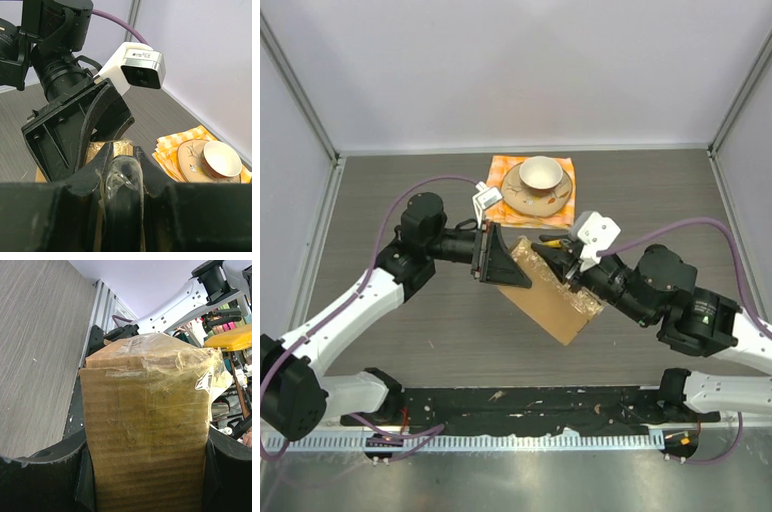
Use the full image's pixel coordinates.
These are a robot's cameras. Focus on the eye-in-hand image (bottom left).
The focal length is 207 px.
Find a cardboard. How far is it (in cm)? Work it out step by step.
Pixel: (145, 433)
Edges: (85, 422), (209, 422)
Size in pixels = 209 - 85 = 124 px
Physical size ≈ 5.1 cm
Distance from the camera = focal length × physical size / size in pixels = 207 × 5.1 / 124 = 8.5 cm
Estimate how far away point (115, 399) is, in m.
0.080
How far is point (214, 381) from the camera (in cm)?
8.0
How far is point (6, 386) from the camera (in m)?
0.343
